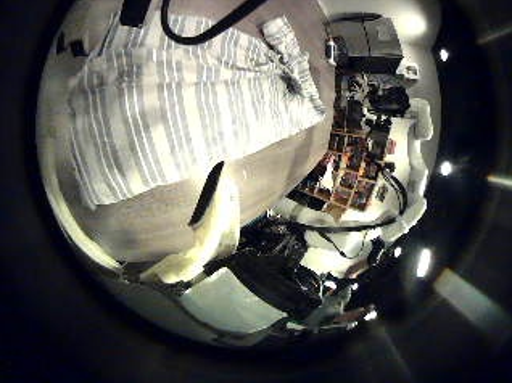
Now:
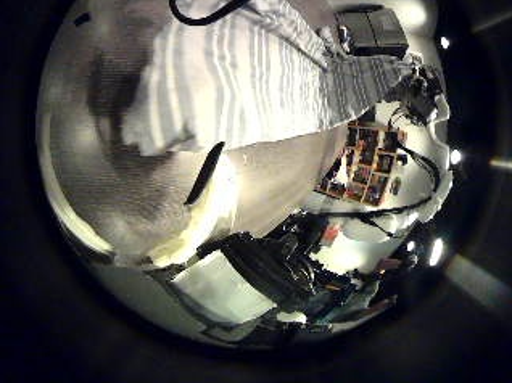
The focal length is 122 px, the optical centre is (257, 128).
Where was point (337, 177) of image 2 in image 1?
[322, 182]
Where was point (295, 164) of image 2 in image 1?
[257, 180]
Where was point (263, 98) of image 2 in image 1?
[221, 142]
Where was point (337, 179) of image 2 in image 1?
[322, 183]
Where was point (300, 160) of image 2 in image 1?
[263, 176]
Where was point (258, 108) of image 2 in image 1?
[218, 150]
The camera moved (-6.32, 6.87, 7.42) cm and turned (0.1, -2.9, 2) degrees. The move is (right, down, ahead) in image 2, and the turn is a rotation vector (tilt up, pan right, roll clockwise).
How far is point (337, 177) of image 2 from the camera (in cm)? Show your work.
Match in image 1: (322, 182)
Lens distortion: too large to triangulate
Estimated depth ≈ 140.8 cm
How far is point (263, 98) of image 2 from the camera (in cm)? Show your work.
Match in image 1: (221, 142)
Lens distortion: small
With the camera's turn undone = (221, 142) rotated by (-0.1, 2.9, -2) degrees = (228, 143)
Parallax in y = 143 - 98 = 45 px
Pixels from centre = 143 - 128 = 15 px
Depth = (focal length * move down - pixels from centre * move ahead) / parallax = (122 * 6.87 - 15 * 7.42) / 45 = (838.14 - 111.3) / 45 = 726.84 / 45 = 16.2 cm
